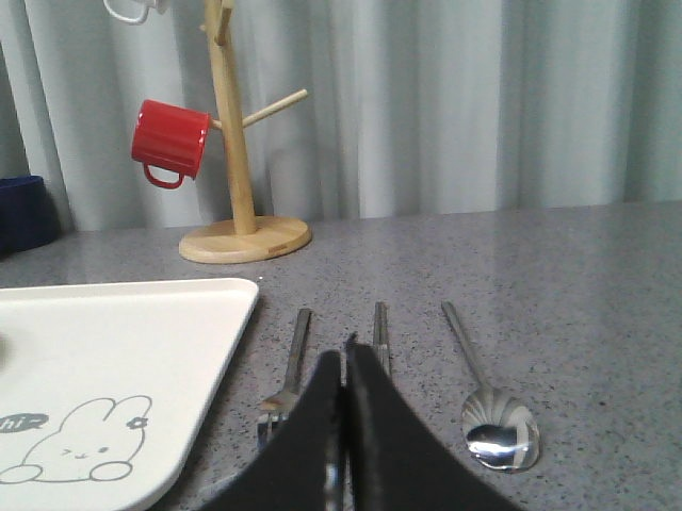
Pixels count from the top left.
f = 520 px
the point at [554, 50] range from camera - 62.1 cm
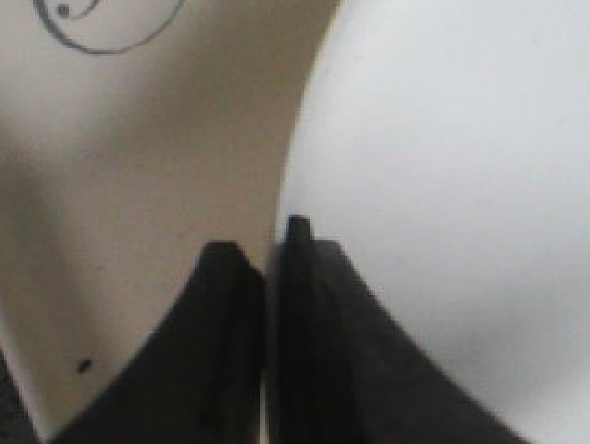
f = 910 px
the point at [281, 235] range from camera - 13.6 cm
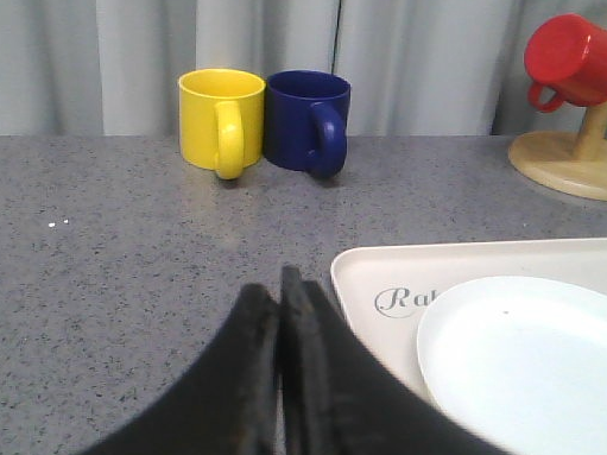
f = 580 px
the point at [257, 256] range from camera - 46.8 cm
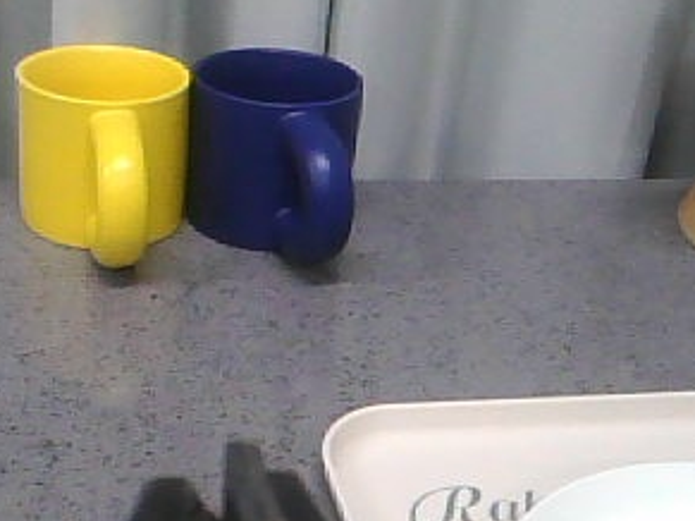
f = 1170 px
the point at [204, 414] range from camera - 46.8 cm
